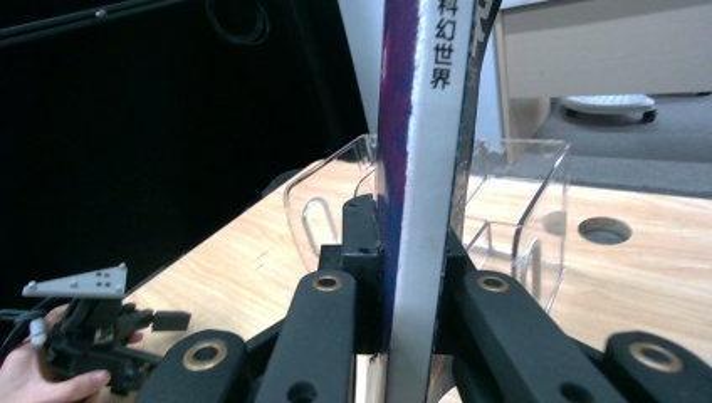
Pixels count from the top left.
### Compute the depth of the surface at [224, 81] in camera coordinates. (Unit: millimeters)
approx. 1551 mm

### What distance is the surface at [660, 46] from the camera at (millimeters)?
approx. 1183 mm

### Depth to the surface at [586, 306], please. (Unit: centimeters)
approx. 33.4 cm

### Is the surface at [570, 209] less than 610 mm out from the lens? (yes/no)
yes

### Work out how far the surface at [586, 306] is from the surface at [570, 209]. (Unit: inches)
approx. 6.1 in

